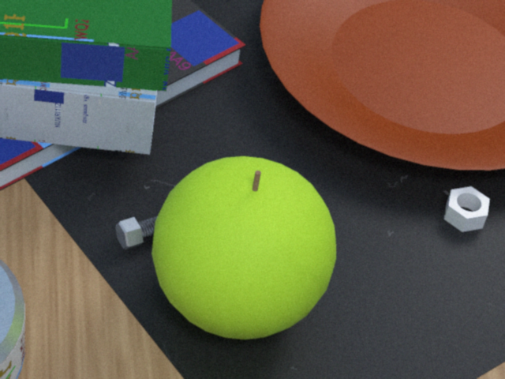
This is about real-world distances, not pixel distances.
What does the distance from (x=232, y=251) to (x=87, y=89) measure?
0.408 feet

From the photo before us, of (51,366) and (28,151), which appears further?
(28,151)

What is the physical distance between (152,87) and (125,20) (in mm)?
33

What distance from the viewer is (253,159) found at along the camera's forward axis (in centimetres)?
57.9

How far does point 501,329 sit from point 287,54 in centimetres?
18.8

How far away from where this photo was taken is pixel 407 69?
2.402 feet

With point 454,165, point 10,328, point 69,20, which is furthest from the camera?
point 454,165

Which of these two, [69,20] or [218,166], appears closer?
[218,166]

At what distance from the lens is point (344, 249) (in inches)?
25.30

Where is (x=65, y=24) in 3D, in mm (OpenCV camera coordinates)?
(-85, -75, 613)

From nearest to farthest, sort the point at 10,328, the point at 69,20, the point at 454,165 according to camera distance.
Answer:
the point at 10,328
the point at 69,20
the point at 454,165

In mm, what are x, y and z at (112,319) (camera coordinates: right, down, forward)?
(-62, 58, 597)

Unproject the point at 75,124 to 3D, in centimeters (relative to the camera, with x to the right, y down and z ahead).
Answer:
(-8.4, -3.1, 63.6)

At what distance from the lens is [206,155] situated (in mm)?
673

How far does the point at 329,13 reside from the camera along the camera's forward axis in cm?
75.1

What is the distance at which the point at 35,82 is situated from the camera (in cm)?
62.2

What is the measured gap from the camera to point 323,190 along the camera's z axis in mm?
667

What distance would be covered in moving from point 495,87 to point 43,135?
0.250 metres

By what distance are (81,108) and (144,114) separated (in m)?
0.029

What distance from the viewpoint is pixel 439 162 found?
66.3 cm

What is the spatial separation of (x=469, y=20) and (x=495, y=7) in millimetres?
18

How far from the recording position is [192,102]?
69.9cm
